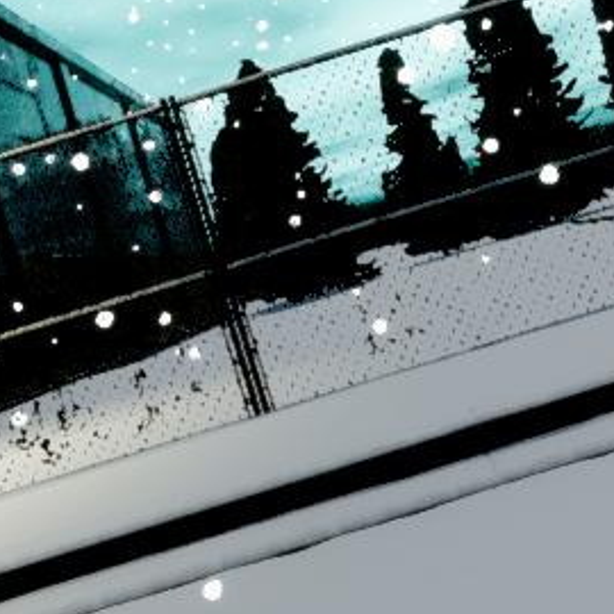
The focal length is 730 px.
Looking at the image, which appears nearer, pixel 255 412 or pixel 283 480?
pixel 283 480

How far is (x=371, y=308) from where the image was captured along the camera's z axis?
17.9 meters

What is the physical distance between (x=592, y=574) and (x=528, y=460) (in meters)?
1.16

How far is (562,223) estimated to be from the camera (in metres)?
32.6

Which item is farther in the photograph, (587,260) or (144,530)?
(587,260)

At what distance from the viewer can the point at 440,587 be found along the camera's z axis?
119 inches

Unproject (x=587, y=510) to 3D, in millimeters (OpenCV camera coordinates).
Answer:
(1250, 887, 3177)

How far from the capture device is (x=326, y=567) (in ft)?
11.8

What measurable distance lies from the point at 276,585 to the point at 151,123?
5270cm

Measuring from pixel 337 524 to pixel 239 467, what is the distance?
4.21 feet

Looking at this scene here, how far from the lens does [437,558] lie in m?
3.27

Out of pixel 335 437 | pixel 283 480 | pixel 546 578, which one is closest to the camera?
pixel 546 578

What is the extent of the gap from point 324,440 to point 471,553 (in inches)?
75.4

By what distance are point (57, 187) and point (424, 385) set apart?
3150cm

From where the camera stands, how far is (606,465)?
359 centimetres

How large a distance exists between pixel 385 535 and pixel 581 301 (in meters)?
4.47

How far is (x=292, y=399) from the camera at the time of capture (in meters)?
7.12

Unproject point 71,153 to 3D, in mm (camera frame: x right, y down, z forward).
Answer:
(-11366, -7711, 36839)

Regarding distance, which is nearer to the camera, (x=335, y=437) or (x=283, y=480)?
(x=283, y=480)

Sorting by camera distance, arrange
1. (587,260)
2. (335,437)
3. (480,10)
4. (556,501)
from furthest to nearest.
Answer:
1. (587,260)
2. (480,10)
3. (335,437)
4. (556,501)

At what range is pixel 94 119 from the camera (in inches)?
1632

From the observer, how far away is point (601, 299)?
6983 millimetres

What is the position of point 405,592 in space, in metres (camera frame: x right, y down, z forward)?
(0.42, 1.15, 3.07)
